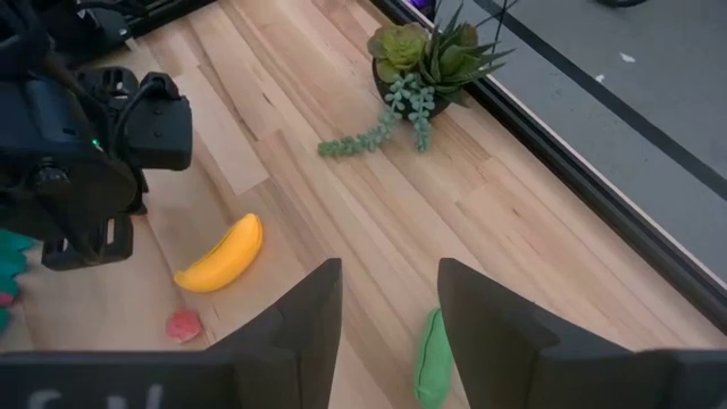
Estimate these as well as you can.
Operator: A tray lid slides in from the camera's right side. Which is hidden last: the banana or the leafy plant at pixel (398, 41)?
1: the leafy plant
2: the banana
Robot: 2
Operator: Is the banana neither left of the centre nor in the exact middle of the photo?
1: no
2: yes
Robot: 1
